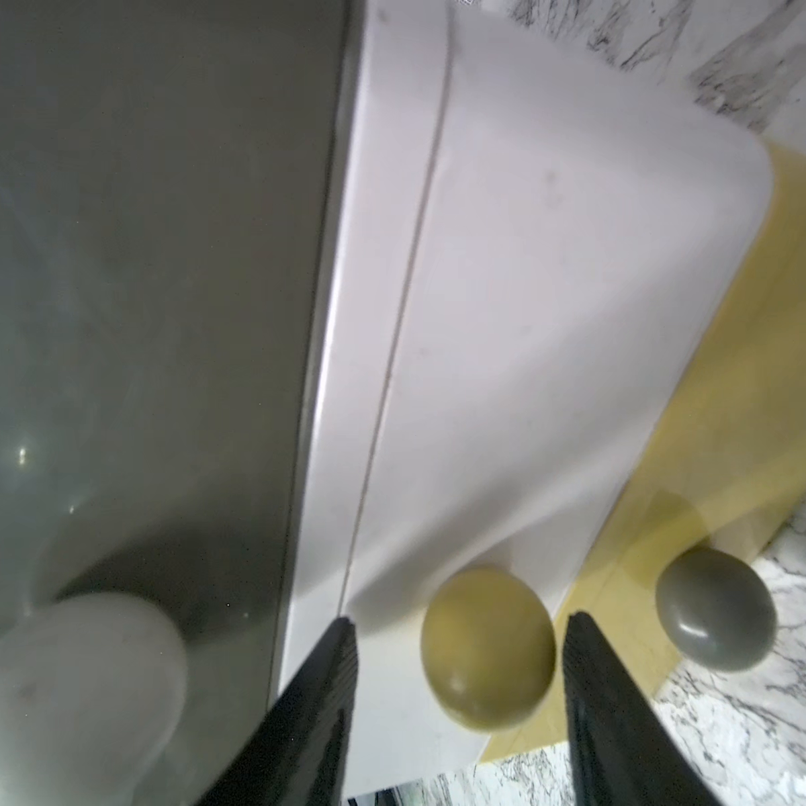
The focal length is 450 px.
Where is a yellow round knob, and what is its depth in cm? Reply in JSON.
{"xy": [486, 628], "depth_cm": 8.5}
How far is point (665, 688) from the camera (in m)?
0.17
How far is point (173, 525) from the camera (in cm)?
7.0
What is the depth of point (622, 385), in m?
0.09
